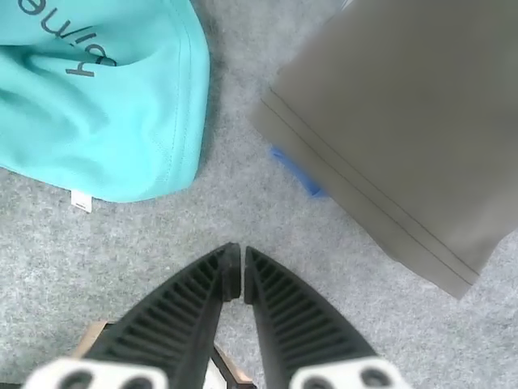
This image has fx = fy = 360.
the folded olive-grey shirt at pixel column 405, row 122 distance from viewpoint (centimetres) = 18
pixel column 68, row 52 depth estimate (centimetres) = 20
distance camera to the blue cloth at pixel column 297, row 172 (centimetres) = 20
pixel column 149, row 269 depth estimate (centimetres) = 25
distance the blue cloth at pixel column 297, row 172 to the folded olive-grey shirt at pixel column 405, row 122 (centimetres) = 6
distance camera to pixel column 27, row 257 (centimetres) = 24
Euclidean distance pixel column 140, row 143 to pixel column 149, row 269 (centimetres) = 9
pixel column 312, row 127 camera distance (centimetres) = 18
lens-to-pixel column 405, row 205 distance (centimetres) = 18
